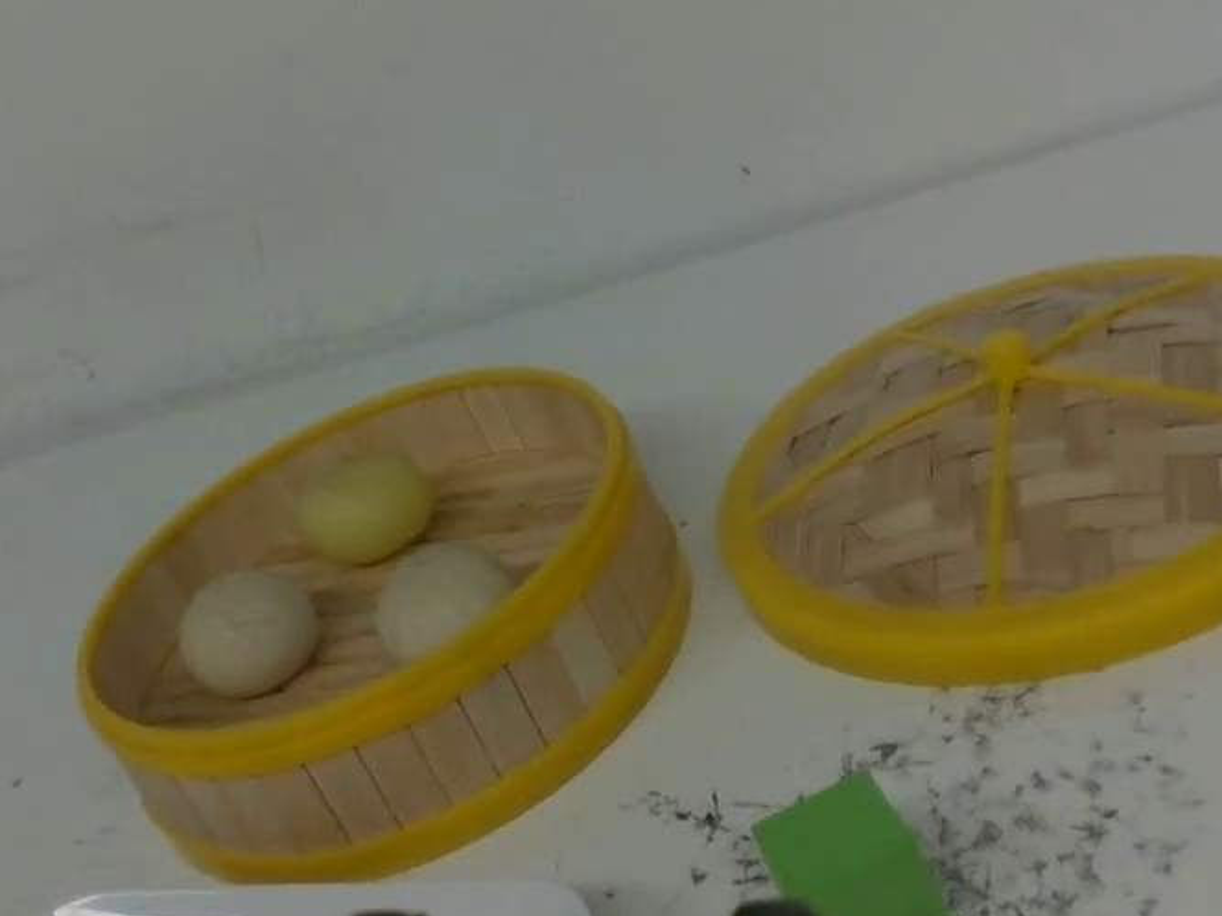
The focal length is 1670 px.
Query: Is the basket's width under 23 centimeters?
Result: Yes
